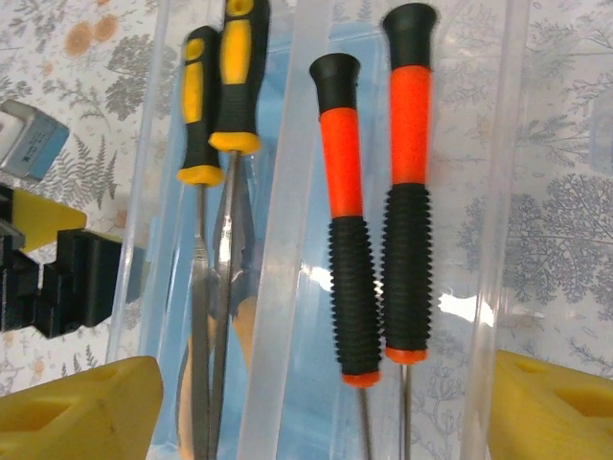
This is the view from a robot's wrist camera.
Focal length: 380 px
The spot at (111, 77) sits 38.8cm from the camera.
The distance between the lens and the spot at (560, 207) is 23.3cm.
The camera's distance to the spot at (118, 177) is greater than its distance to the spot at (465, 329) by 12.5cm.
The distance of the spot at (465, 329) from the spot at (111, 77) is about 40.9cm.
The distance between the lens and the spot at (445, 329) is 24.9cm.
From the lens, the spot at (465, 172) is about 25.5cm away.
